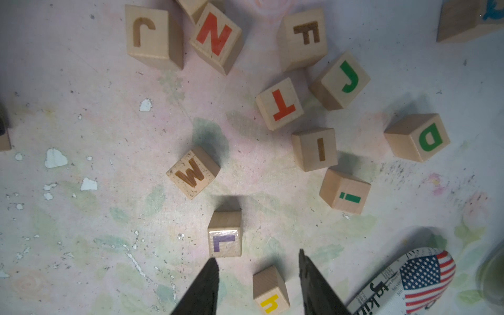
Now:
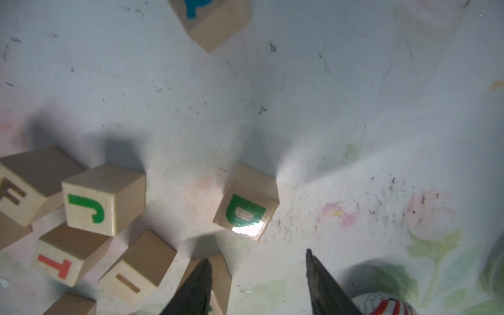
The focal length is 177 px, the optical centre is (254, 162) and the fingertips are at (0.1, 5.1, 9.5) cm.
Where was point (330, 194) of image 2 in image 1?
[439, 167]
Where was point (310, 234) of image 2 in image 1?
[413, 189]
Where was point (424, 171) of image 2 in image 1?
[488, 179]
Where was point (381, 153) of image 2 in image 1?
[476, 155]
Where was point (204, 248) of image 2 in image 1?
[343, 164]
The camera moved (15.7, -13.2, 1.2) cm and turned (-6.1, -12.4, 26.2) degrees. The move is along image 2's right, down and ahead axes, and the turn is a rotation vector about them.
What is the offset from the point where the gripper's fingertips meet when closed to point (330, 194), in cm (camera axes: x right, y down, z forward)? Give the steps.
In image 1: (439, 167)
Lens distortion: small
Without the rotation = (439, 167) rotated by (6.1, 12.4, -26.2) degrees = (522, 24)
Disparity in x = 522 − 330 = 192 px
Pixels from centre = 522 − 254 = 268 px
Depth = (focal length × move right − pixels from centre × move ahead) ÷ disparity = (177 × 15.7 − 268 × 1.2) ÷ 192 = (2778.9 − 321.6) ÷ 192 = 2457.3 ÷ 192 = 12.8 cm
Right of the camera ≈ 5.4 cm
Down from the camera ≈ 2.1 cm
Offset = (right, down, depth) − fingertips = (5.4, 2.1, 12.8) − (0.1, 5.1, 9.5) = (5.3, -3.0, 3.3) cm
Is that point where the fingertips would close? no
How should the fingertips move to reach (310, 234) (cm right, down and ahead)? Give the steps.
In image 1: (413, 189)
Lens distortion: small
Without the rotation = (413, 189) rotated by (6.1, 12.4, -26.2) degrees = (492, 71)
Disparity in x = 492 − 310 = 182 px
Pixels from centre = 492 − 254 = 238 px
Depth = (focal length × move right − pixels from centre × move ahead) ÷ disparity = (177 × 15.7 − 238 × 1.2) ÷ 182 = (2778.9 − 285.6) ÷ 182 = 2493.3 ÷ 182 = 13.7 cm
Right of the camera ≈ 4.3 cm
Down from the camera ≈ 5.1 cm
Offset = (right, down, depth) − fingertips = (4.3, 5.1, 13.7) − (0.1, 5.1, 9.5) = (4.2, 0.0, 4.2) cm
Is that point where the fingertips would close? no
